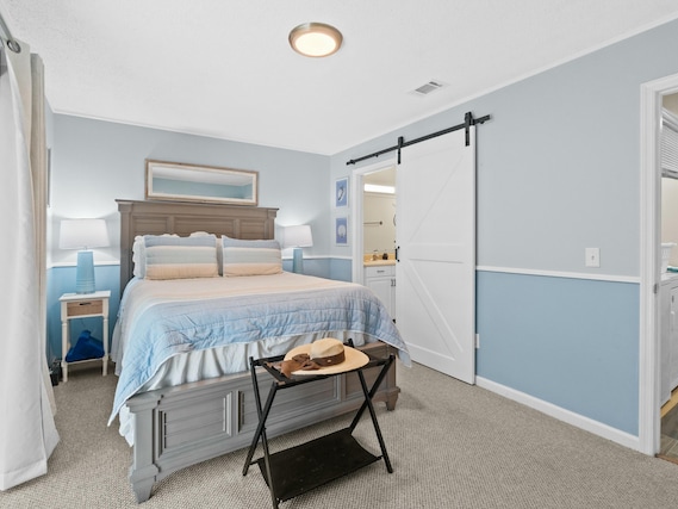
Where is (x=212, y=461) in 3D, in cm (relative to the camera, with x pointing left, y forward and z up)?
(69, 203, -113)

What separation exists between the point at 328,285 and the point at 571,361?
1735mm

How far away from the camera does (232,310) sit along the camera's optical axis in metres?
2.06

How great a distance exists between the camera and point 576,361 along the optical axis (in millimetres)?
2431

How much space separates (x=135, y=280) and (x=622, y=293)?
12.5 feet

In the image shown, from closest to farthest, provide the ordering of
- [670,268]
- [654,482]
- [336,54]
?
[654,482] < [336,54] < [670,268]

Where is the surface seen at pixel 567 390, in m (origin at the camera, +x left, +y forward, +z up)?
(-1.54, 2.47, -0.91)

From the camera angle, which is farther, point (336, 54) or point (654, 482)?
point (336, 54)

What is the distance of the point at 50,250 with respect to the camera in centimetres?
343

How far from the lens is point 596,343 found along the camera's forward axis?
2331 millimetres

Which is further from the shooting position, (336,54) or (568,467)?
(336,54)

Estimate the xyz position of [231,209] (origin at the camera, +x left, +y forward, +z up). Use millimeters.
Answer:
(1256, 4351, 532)

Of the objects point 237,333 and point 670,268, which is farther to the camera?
point 670,268

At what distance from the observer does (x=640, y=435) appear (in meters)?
2.11

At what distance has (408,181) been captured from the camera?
372cm

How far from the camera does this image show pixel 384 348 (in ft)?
8.45

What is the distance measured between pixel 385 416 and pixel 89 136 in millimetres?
3772

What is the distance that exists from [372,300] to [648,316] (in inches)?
63.4

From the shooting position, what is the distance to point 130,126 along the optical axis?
3873mm

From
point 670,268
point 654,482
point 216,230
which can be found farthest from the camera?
point 216,230

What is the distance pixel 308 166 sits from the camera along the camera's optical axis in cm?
501

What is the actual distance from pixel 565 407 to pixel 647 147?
170 cm

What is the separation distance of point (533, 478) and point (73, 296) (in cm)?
365
